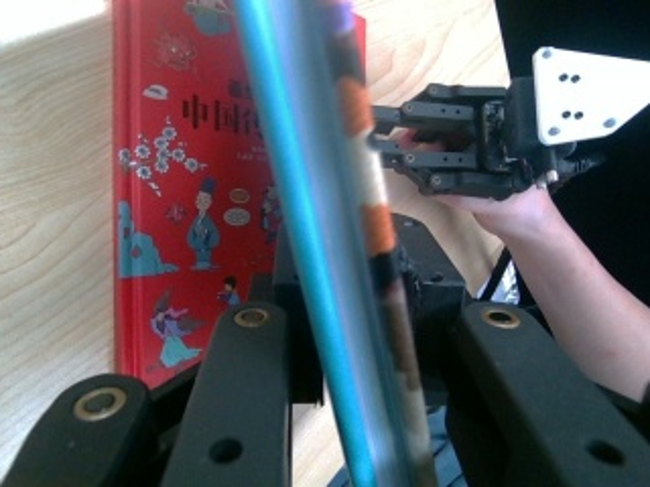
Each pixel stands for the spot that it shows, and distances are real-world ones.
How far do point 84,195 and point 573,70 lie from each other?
0.845 ft

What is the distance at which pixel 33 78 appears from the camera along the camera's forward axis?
0.19 metres

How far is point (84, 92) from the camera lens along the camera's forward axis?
0.20 m

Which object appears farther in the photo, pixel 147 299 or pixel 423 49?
pixel 423 49

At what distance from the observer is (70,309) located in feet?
0.66

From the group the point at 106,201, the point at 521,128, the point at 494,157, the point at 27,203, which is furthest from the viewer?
the point at 494,157

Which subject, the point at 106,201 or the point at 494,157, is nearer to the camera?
the point at 106,201

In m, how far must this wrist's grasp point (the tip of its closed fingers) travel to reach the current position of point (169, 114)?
0.15

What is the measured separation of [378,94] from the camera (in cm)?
35.2

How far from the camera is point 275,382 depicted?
0.197ft

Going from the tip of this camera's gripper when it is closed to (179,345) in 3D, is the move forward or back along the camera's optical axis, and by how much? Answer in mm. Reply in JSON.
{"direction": "forward", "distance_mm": 117}

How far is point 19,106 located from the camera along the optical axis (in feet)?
0.61

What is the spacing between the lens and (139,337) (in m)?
0.21

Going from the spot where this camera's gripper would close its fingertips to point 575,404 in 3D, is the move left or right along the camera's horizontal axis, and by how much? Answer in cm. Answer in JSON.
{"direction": "right", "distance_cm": 2.6}

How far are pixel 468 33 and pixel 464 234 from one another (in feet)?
0.66

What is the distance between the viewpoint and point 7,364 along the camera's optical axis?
0.606 feet

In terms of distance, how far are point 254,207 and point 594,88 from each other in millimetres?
194

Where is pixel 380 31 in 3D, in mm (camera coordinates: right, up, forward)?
(44, 168, 351)

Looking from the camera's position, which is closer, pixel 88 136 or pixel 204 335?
pixel 88 136

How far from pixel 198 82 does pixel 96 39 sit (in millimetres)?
51

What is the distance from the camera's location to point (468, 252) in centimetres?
45.4

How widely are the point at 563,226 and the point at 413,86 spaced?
169 mm

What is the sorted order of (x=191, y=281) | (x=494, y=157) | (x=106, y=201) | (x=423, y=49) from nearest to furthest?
(x=106, y=201) < (x=191, y=281) < (x=494, y=157) < (x=423, y=49)

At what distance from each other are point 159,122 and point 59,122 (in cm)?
4.4

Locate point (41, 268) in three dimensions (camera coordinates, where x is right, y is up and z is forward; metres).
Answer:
(-0.128, -0.012, 0.193)

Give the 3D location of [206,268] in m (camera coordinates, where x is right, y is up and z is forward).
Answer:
(-0.065, -0.014, 0.238)

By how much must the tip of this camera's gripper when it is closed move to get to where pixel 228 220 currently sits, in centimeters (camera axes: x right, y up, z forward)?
(-5.9, 1.5, 13.5)
